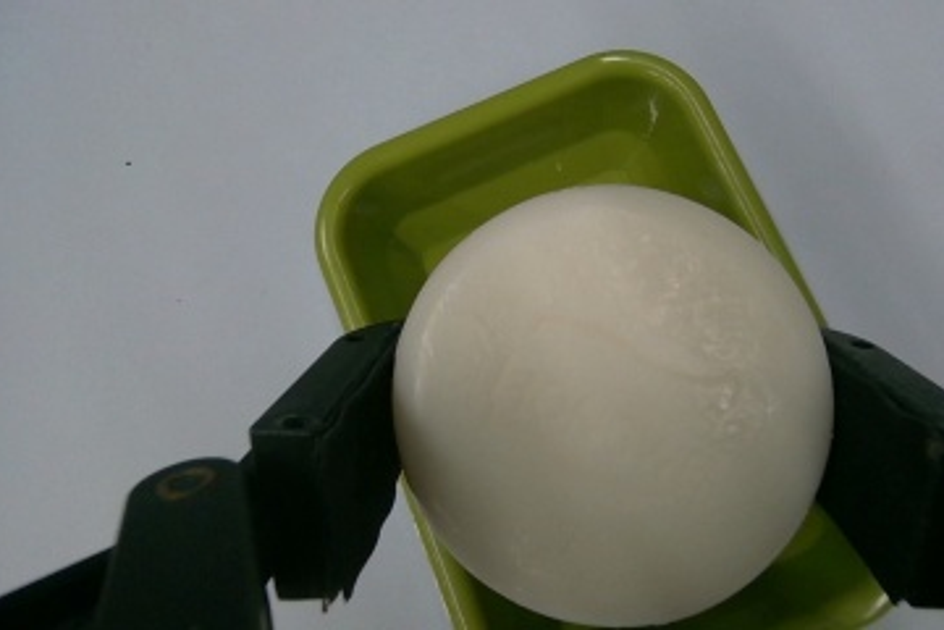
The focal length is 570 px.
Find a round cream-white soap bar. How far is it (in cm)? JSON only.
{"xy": [614, 387], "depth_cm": 7.3}
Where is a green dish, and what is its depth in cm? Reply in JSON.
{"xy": [609, 122], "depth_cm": 13.9}
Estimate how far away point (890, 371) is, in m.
0.078
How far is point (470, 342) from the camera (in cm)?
7.6
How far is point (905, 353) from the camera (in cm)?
14.8
